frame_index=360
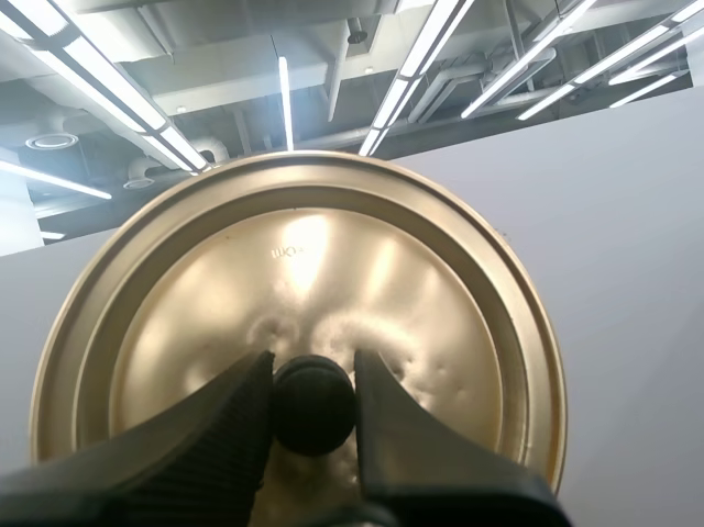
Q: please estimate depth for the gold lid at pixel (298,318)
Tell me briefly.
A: It's about 0.5 ft away.
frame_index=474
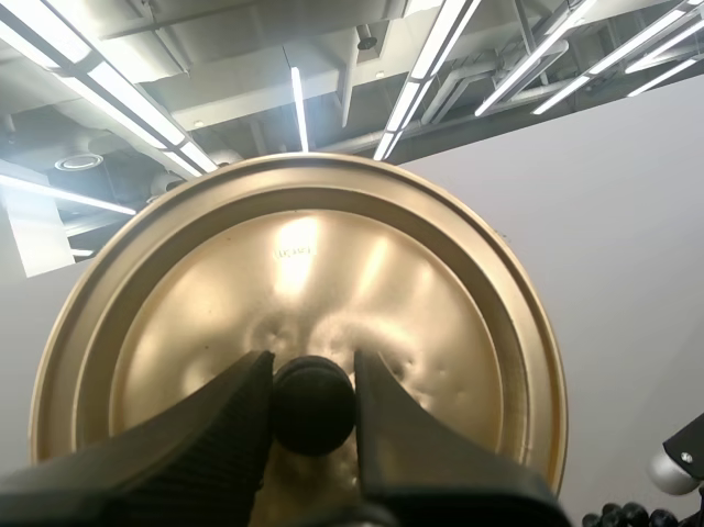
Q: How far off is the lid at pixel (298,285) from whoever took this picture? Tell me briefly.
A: I'd say 0.5 ft.
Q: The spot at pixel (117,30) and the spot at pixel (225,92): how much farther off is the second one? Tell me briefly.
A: Something like 5.4 ft.
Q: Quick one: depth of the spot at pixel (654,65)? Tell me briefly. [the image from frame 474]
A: About 16.0 ft from the camera.
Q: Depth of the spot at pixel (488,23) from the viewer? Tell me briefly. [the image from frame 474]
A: 13.3 ft.
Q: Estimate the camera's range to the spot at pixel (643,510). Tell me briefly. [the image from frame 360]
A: 1.9 ft, roughly.
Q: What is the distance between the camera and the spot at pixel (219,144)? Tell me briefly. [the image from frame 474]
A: It's roughly 14.4 ft from the lens.
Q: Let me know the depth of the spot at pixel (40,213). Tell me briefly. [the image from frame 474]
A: That's 13.1 ft.
